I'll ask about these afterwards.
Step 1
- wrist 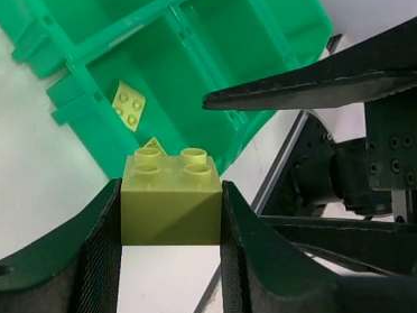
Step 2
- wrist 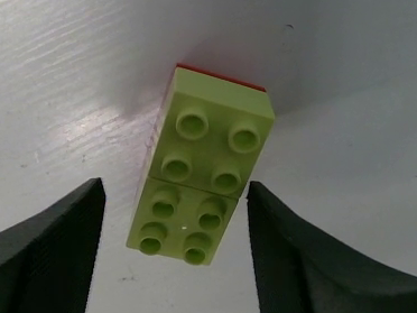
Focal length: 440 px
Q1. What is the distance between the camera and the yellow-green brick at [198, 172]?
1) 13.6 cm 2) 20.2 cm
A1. 1

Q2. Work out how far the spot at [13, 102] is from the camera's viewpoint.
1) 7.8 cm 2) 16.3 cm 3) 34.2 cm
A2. 2

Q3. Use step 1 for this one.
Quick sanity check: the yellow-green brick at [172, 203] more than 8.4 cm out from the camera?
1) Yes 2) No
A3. 1

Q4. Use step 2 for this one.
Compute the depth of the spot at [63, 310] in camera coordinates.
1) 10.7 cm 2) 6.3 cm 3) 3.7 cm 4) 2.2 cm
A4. 1

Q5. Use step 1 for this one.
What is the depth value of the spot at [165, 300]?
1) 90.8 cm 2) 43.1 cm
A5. 2

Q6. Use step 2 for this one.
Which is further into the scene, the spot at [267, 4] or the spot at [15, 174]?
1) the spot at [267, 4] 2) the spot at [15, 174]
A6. 2

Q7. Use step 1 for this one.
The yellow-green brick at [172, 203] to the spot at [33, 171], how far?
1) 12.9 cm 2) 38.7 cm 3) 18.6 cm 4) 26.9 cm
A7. 4

